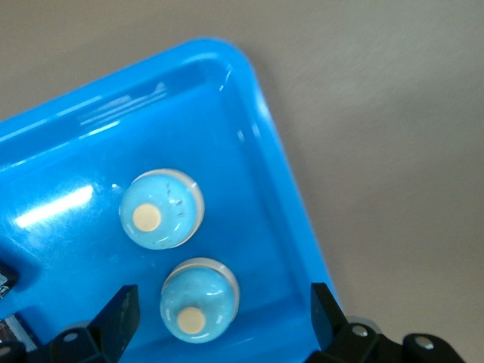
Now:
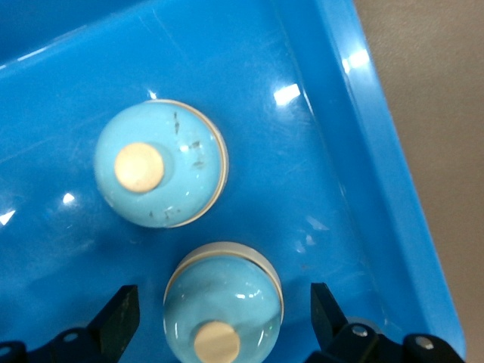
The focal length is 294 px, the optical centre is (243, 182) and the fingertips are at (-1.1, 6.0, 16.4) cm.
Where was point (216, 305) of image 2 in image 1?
[192, 298]
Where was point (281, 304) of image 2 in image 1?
[238, 298]
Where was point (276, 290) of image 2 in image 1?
[232, 289]
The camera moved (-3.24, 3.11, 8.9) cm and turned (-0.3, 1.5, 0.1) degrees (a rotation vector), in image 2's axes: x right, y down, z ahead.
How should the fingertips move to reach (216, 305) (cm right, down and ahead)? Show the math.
Same point in image 1: (192, 298)
Lens distortion: small
With the camera's turn undone = (192, 298) rotated by (0.3, -1.5, -0.1) degrees = (184, 297)
Disparity in x = 184 − 216 = -32 px
Pixels from centre = 184 − 243 = -59 px
Depth = (focal length × move right − pixels from centre × move ahead) ÷ disparity = (294 × (-3.24) − (-59) × 8.9) ÷ (-32) = (-952.56 − (-525.1)) ÷ (-32) = -427.46 ÷ (-32) = 13.4 cm
Right of the camera = (x − centre x) × depth ÷ focal length = (216 − 243) × 13.4 ÷ 294 = -1.2 cm
Down from the camera = (y − centre y) × depth ÷ focal length = (305 − 182) × 13.4 ÷ 294 = 5.6 cm
From the fingertips = (right, down, depth) − fingertips = (-1.2, 5.6, 13.4) − (-1.1, 6.0, 16.4) = (-0.1, -0.4, -3.0) cm
Between the fingers? maybe
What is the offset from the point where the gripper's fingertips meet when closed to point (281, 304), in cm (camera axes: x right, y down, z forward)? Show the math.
Same point in image 1: (238, 298)
Lens distortion: small
With the camera's turn undone = (238, 298) rotated by (0.3, -1.5, -0.1) degrees = (231, 296)
Disparity in x = 231 − 281 = -50 px
Pixels from centre = 231 − 243 = -12 px
Depth = (focal length × move right − pixels from centre × move ahead) ÷ disparity = (294 × (-3.24) − (-12) × 8.9) ÷ (-50) = (-952.56 − (-106.8)) ÷ (-50) = -845.76 ÷ (-50) = 16.9 cm
Right of the camera = (x − centre x) × depth ÷ focal length = (281 − 243) × 16.9 ÷ 294 = 2.2 cm
Down from the camera = (y − centre y) × depth ÷ focal length = (304 − 182) × 16.9 ÷ 294 = 7.0 cm
From the fingertips = (right, down, depth) − fingertips = (2.2, 7.0, 16.9) − (-1.1, 6.0, 16.4) = (3.3, 1.0, 0.5) cm
Between the fingers? maybe
